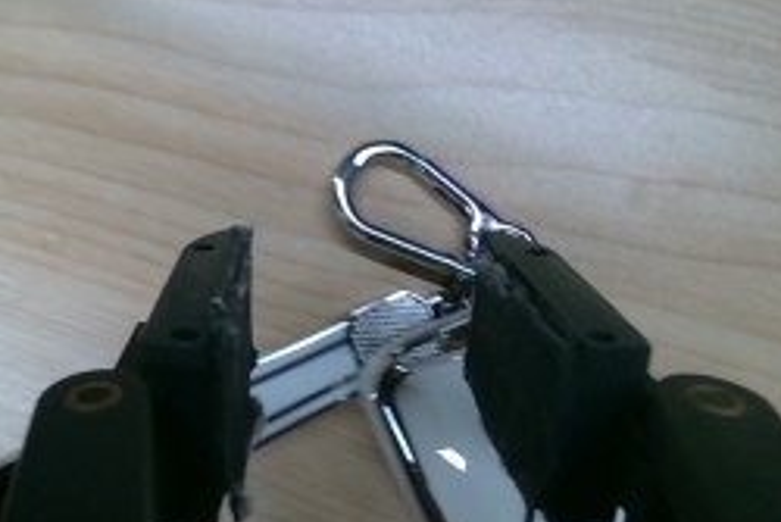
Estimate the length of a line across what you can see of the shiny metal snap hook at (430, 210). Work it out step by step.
True size ≈ 1.9 cm
Edges: (400, 254), (452, 180)
Size in the image = √((452 - 400)² + (254 - 180)²) = 90 px
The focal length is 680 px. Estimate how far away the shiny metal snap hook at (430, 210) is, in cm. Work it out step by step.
Distance from the camera = focal length · true size / size in the image = 680 · 1.9 / 90 = 14.4 cm
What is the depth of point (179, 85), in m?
0.14
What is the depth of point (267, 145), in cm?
14.2
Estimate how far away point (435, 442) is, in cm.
11.4
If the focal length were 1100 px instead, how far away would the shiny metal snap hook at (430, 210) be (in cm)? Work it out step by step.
Distance from the camera = focal length · true size / size in the image = 1100 · 1.9 / 90 = 23.2 cm
